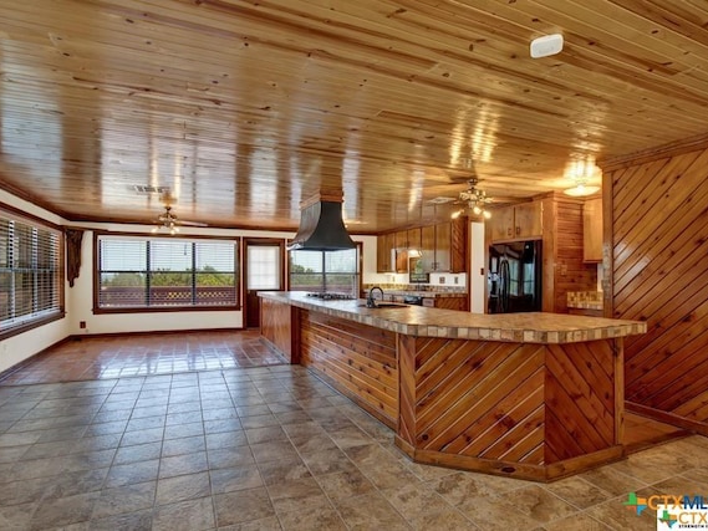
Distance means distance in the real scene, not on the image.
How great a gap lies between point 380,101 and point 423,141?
0.85m

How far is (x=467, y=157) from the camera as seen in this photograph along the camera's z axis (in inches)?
149

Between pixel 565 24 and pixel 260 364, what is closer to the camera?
pixel 565 24

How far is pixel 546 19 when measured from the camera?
178cm

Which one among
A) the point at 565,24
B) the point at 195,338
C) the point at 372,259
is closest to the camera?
the point at 565,24

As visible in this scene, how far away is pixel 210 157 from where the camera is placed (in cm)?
367

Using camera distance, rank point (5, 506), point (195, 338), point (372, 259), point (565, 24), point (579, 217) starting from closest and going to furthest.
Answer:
point (565, 24), point (5, 506), point (579, 217), point (195, 338), point (372, 259)

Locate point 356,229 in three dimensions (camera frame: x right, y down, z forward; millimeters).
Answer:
(47, -798, 9157)

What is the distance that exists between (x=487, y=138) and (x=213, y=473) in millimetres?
3072

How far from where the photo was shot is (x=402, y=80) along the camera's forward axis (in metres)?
2.30

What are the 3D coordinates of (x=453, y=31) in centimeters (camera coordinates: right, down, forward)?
(44, -103, 185)

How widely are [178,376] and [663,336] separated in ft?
16.1

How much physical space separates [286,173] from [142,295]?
17.5 ft

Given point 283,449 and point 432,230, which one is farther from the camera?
point 432,230

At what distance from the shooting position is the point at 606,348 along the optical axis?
2828 millimetres

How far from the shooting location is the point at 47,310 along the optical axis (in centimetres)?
646

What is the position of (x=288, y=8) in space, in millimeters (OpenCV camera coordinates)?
(-267, -1038, 1659)

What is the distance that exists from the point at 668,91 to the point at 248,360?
5248 millimetres

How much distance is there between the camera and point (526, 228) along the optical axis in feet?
18.3

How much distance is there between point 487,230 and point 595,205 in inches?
57.2

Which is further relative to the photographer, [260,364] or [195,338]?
[195,338]

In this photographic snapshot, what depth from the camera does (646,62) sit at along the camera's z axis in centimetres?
216

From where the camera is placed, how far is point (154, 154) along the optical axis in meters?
3.56
